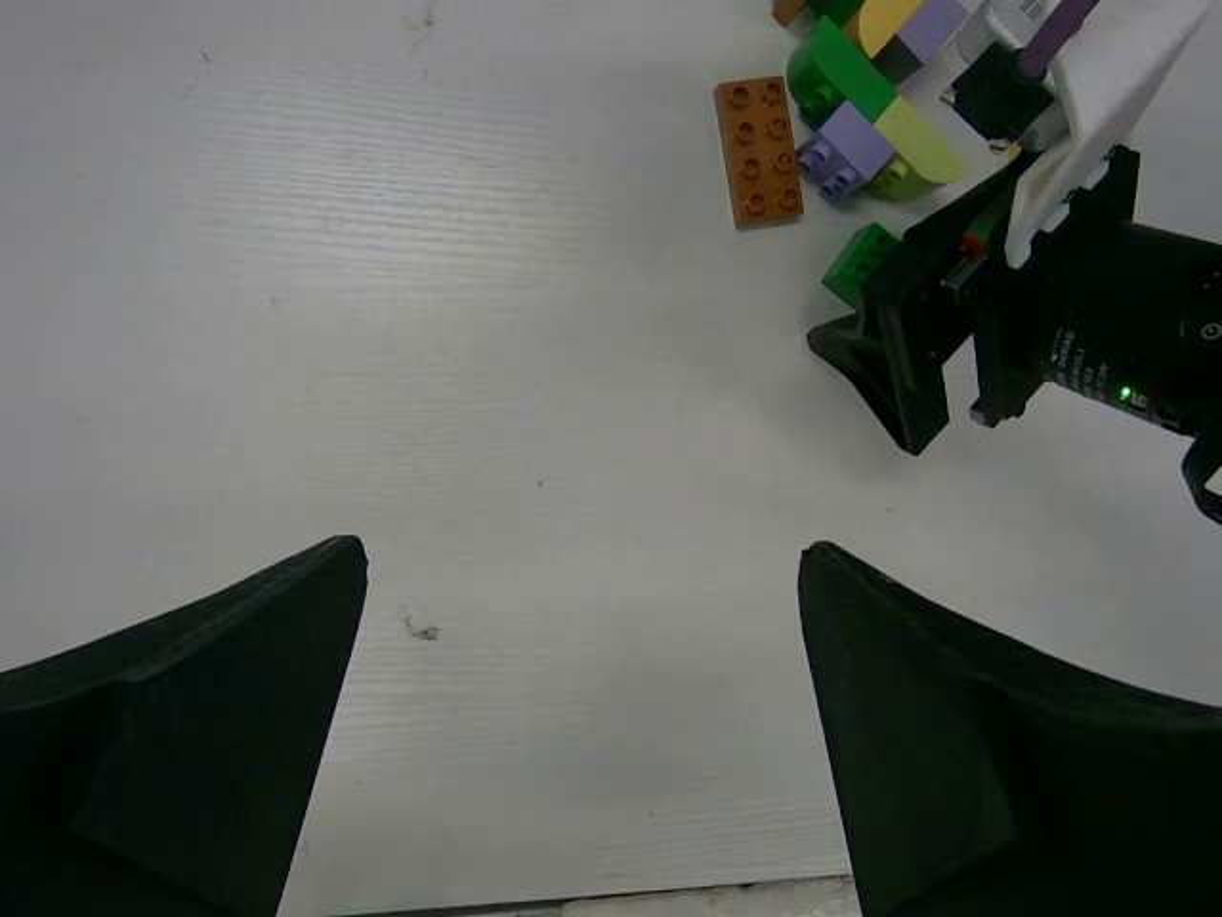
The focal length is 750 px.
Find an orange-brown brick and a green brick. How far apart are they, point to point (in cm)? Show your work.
Orange-brown brick: at (753, 106), depth ~ 33.8 cm
Green brick: at (867, 249), depth ~ 34.1 cm
Difference across the image ~ 8.4 cm
Depth difference = 34.1 - 33.8 = 0.3 cm
Distance = sqrt(difference across the image**2 + depth difference**2) = sqrt(8.4**2 + 0.3**2) = 8.4 cm
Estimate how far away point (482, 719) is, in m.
0.353
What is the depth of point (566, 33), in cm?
33.2
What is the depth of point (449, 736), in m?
0.351
